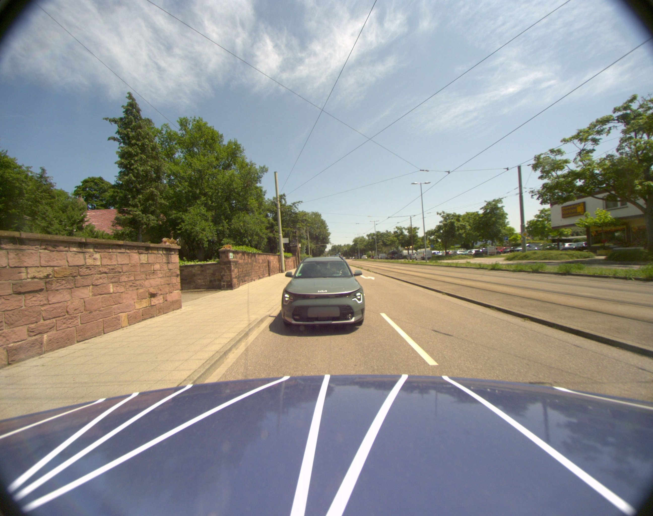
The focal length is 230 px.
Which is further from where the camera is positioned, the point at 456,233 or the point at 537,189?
the point at 456,233

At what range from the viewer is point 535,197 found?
20.3m

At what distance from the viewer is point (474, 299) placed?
25.2ft

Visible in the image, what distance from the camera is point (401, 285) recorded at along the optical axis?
12.9 metres

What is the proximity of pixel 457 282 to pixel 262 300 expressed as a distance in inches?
388

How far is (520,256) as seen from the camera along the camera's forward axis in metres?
25.3

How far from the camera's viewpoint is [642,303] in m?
6.02

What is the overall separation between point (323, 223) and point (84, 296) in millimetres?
73708

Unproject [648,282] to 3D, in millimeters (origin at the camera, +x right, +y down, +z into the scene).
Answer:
(11185, 770, 8009)

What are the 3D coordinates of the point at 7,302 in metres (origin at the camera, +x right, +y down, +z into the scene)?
(-4.65, 0.60, 3.33)

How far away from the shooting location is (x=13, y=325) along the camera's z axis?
133 inches

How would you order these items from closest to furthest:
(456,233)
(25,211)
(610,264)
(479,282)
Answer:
(479,282) → (610,264) → (25,211) → (456,233)

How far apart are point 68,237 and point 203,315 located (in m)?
21.0

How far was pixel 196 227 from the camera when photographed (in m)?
22.0

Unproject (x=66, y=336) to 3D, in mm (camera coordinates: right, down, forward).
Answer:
(-4604, 1345, 4045)

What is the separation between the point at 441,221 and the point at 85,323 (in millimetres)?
49783

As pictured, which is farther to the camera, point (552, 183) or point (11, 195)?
point (11, 195)

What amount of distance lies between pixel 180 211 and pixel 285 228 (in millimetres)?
14283

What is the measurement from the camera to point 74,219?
18.6 m

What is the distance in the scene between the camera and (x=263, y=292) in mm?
11429

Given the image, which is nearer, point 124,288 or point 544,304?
point 124,288

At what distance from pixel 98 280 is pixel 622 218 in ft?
124

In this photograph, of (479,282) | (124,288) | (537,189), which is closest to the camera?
(124,288)
